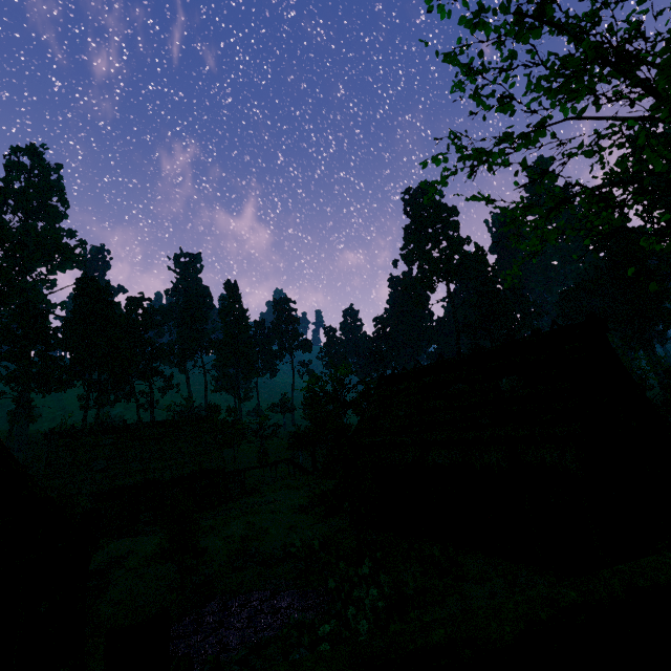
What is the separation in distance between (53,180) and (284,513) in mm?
82973

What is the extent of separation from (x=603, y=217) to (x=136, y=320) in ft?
222

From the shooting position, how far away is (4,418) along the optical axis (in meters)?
71.0

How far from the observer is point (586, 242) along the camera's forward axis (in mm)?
8148

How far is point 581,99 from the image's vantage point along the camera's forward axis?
556 cm

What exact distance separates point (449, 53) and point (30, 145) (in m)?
86.0

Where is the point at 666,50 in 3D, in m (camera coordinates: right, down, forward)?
(4.64, -4.00, 4.71)

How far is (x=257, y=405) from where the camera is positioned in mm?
76125

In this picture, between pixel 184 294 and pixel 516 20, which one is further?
pixel 184 294

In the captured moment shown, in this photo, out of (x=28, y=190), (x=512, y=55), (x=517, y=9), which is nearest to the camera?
(x=517, y=9)

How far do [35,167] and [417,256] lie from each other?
77.8 metres

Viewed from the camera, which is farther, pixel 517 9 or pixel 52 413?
pixel 52 413

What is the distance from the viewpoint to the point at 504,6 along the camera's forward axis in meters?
6.98

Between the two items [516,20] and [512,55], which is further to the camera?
[512,55]

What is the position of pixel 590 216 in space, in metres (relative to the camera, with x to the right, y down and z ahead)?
(6.28, -2.93, 8.25)

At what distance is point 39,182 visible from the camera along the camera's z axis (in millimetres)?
66875

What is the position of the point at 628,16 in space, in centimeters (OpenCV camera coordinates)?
(893, -973, 1023)

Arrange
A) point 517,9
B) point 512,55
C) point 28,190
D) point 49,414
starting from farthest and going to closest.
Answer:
point 49,414 > point 28,190 > point 512,55 > point 517,9

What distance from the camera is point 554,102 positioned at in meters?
5.86

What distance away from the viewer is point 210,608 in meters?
14.3

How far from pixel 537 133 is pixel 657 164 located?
2.23 metres

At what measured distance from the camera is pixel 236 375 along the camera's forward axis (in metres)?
70.1

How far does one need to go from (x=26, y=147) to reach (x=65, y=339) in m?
41.9
